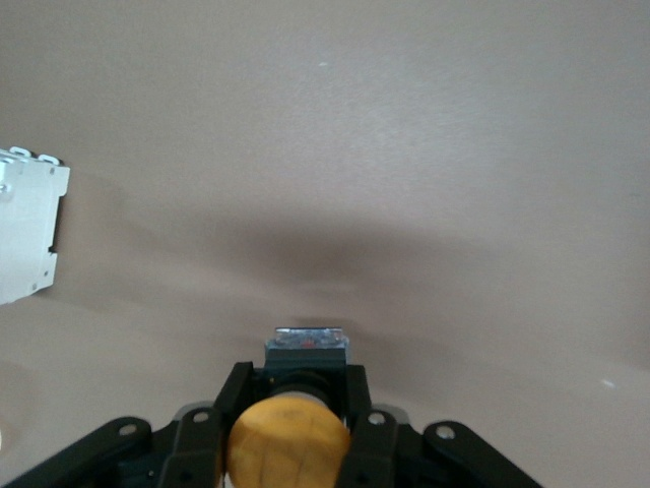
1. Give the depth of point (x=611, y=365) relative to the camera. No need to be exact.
approximately 22 centimetres
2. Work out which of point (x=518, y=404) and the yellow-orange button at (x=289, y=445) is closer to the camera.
the yellow-orange button at (x=289, y=445)
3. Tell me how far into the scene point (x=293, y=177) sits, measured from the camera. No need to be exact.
approximately 22 centimetres
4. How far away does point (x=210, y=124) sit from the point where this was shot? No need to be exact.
approximately 21 centimetres
